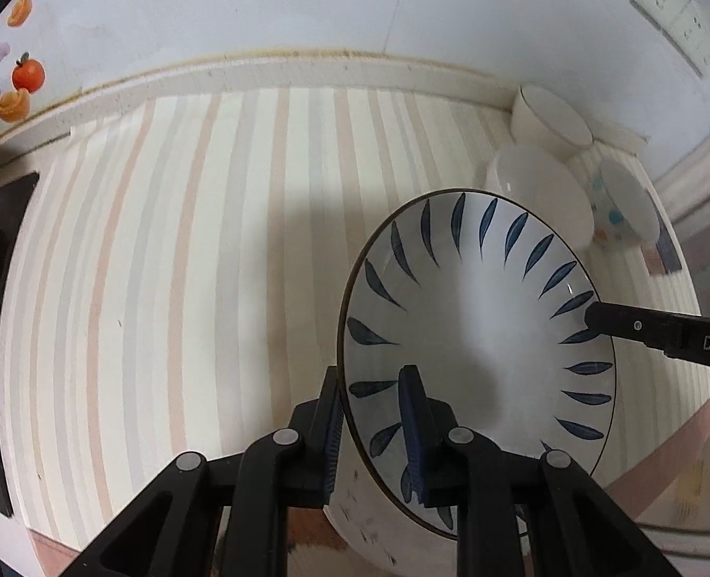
Check whether the distance from the camera to the spot at (372, 113) is below 0.7 m.
Yes.

Camera distance of the spot at (250, 294) (m)?
0.227 m.

Range to the spot at (405, 80) (m)?
0.316 m.

Does the spot at (586, 119) fall at a range of less than 0.2 m from the camera?
No.

i need the depth for the spot at (148, 238)
In m, please.
0.231 m.

From the camera's point of view, is the spot at (539, 416) or the spot at (119, 414) farther away?
The spot at (119, 414).

